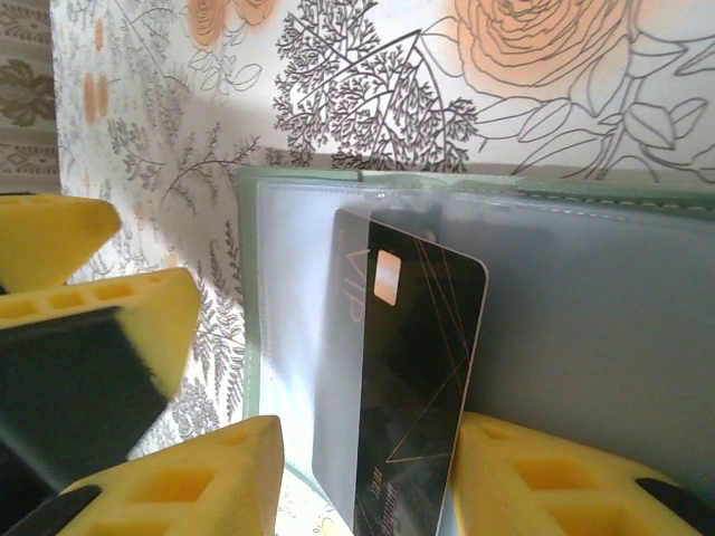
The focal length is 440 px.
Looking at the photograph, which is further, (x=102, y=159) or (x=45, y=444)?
(x=102, y=159)

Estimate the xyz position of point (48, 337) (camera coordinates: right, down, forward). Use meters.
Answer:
(-0.073, 0.016, 0.101)

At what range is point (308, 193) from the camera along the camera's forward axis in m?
0.133

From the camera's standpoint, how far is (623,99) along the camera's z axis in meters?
0.072

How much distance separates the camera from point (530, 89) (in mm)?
83

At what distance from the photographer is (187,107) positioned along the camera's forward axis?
0.201m

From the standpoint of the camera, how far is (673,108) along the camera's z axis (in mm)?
67

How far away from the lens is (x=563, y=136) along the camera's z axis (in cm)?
7.9

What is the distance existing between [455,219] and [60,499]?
0.082 m

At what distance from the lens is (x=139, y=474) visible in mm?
67

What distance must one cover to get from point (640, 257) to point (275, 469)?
7.7cm

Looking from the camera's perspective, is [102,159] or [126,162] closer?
[126,162]

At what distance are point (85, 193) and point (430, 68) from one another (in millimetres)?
375

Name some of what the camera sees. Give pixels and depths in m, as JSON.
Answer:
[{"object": "credit card", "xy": [419, 369], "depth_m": 0.093}, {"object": "card holder", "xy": [603, 313], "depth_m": 0.075}]

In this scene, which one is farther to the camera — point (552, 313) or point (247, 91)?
point (247, 91)

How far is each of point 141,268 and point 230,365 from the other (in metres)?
0.124

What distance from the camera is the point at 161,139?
0.750 feet

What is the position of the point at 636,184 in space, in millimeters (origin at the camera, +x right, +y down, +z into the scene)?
(46, -14, 71)
